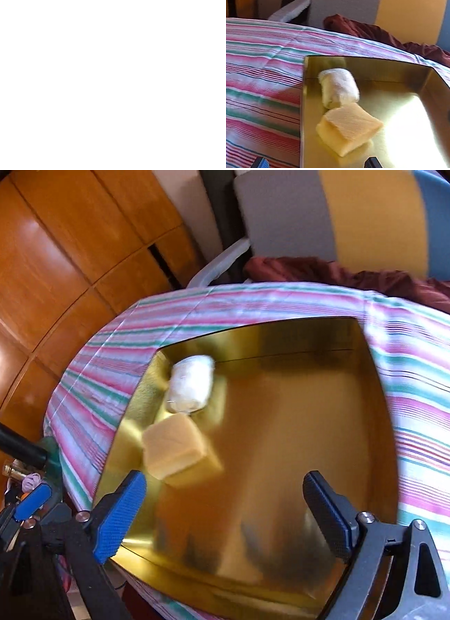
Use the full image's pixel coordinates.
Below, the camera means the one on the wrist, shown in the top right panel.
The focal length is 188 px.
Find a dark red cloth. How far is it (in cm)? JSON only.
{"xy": [427, 49], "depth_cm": 49.2}
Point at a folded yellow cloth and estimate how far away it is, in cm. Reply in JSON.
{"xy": [347, 130], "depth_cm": 22.2}
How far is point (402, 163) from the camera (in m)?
0.23
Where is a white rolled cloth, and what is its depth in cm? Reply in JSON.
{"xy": [340, 87], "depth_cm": 27.3}
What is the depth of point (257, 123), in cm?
26.7
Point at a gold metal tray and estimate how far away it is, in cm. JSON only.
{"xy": [302, 141], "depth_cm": 18.8}
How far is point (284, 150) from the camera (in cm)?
24.1
